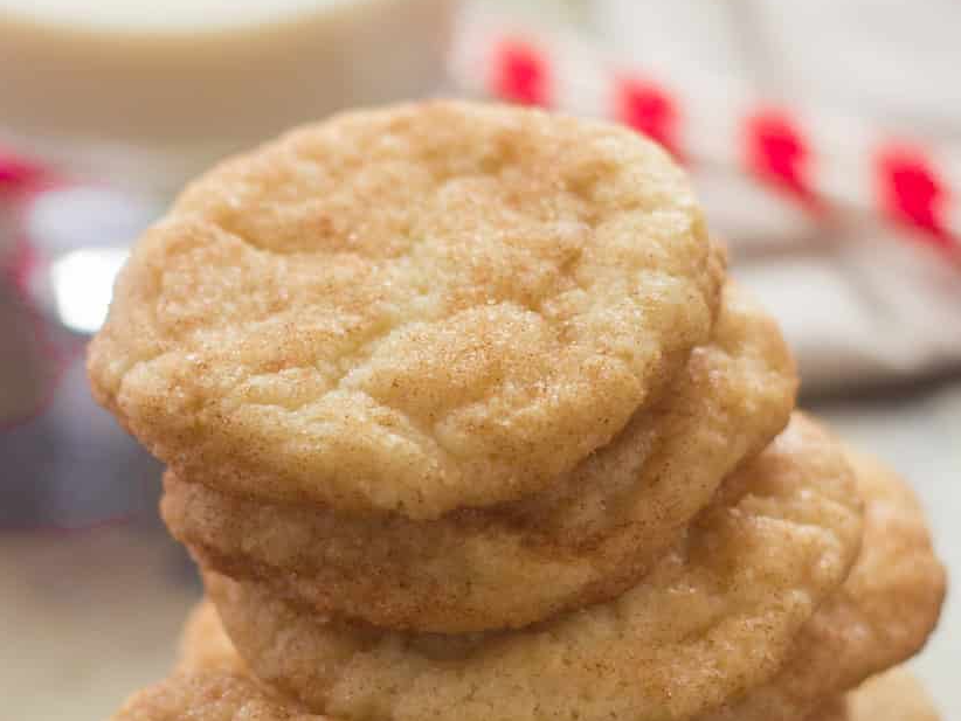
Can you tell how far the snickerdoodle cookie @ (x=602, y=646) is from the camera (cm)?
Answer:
Roughly 33.0 cm.
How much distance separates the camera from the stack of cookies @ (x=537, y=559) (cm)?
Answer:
I'd estimate 32.3 cm.
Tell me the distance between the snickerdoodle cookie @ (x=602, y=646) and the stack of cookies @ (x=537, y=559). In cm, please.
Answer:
Just about 1.3 cm.
